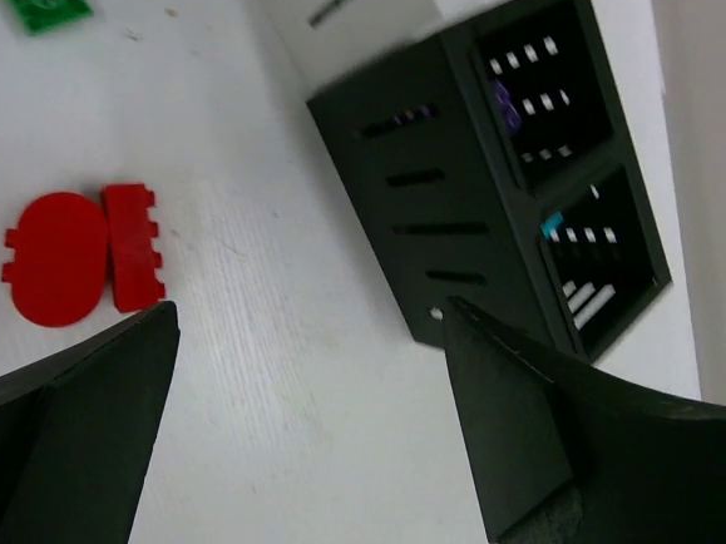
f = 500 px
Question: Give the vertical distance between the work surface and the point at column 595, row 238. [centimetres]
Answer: 10.0

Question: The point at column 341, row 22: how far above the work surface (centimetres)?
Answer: 6.5

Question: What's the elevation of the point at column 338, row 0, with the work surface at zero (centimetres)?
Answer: 7.1

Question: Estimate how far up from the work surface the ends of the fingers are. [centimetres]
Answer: 15.6

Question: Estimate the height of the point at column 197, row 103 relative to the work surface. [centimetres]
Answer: 0.0

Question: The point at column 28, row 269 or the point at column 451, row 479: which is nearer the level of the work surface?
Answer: point at column 451, row 479

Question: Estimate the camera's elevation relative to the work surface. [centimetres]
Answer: 29.0

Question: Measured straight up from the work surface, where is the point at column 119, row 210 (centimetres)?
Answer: 3.1

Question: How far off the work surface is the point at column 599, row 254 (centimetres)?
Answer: 10.0

